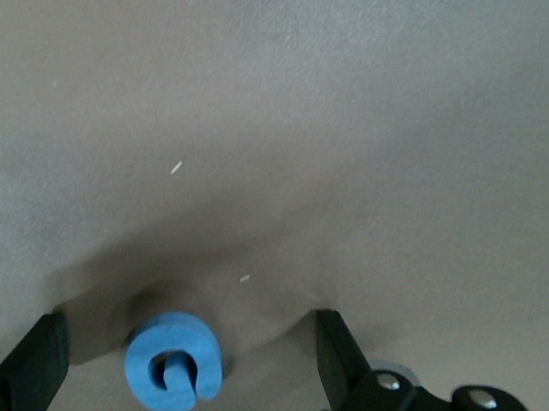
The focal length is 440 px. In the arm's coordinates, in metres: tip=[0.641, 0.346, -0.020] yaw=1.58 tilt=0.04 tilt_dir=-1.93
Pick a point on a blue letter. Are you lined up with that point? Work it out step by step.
Blue letter: at (174, 366)
Where the gripper would land: (191, 320)
Gap right in the image ≈ -0.003 m
Gap up in the image ≈ -0.003 m
Image right, in the arm's axes = (cos(yaw), sin(yaw)) = (cos(1.58), sin(1.58)) = (-0.009, 1.000)
Image up, in the arm's axes = (-sin(yaw), cos(yaw)) = (-1.000, -0.009)
Move = gap right × image right + gap up × image up = -0.003 × (-0.009, 1.000) + (-0.003) × (-1.000, -0.009) = (0.003, -0.003) m
New position = tip + move = (0.641, 0.346) + (0.003, -0.003) = (0.644, 0.343) m
Distance to move = √(0.003² + (-0.003)²) = 0.004 m
Lined up (within 0.02 m)? 0.004 < 0.02, so yes
